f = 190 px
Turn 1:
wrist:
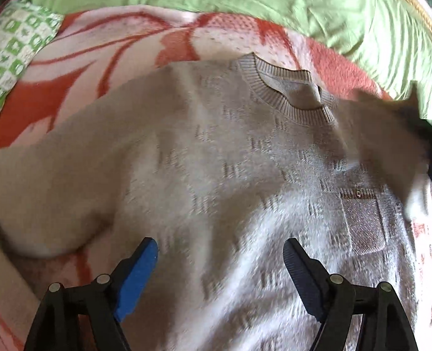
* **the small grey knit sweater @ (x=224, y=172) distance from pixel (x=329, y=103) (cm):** 22.9
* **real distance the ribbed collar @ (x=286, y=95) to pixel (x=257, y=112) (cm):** 6.5
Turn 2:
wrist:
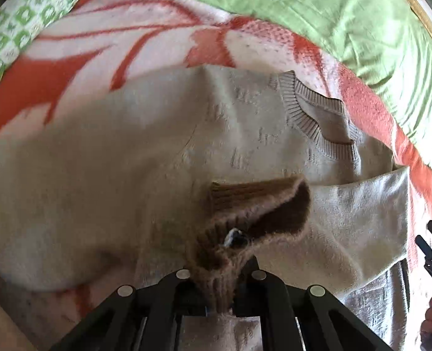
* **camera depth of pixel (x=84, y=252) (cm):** 11.3
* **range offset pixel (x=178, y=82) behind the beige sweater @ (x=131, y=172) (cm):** 3.8
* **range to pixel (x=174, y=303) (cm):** 6.4
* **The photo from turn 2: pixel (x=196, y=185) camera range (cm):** 13.9
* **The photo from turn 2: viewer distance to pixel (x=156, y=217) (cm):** 12.3
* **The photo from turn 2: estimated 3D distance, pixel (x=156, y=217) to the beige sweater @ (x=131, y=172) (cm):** 4.4
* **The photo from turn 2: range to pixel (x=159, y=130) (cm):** 16.2
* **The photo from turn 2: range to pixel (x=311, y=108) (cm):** 22.2
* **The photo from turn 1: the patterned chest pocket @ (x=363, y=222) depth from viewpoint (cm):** 19.9
